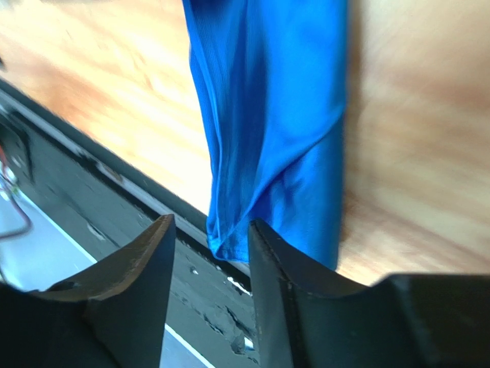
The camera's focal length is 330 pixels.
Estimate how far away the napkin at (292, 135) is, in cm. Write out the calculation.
True span ≈ 7.0 cm
Opposite edges: (205, 135), (343, 135)
Span in the image = 343 − 205 = 138 px
Distance from the camera = focal length × true span / span in the image = 330 × 7.0 / 138 = 16.7 cm
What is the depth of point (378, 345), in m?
0.038
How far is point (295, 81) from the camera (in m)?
0.147
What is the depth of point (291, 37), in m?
0.143
